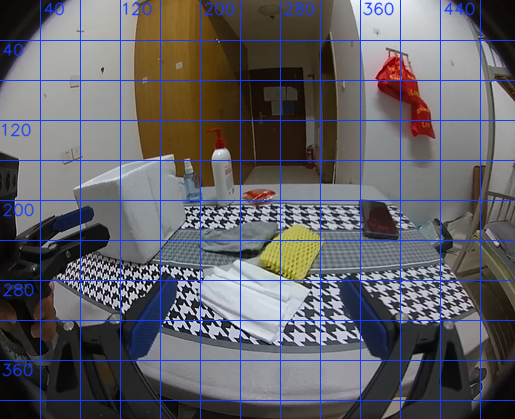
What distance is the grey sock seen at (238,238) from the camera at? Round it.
35 centimetres
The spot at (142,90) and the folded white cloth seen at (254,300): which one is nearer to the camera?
the folded white cloth seen at (254,300)
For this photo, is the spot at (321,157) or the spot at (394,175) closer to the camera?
the spot at (394,175)
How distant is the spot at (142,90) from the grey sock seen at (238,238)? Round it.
177 centimetres
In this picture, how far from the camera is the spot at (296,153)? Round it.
379 centimetres
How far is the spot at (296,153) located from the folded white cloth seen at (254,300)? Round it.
393 centimetres
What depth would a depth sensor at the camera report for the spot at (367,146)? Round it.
116 centimetres
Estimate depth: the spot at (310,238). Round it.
32 centimetres
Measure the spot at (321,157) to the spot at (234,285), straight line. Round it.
298 centimetres
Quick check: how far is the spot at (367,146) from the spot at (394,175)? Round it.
33 centimetres
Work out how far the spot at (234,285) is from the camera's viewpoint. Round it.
24 centimetres
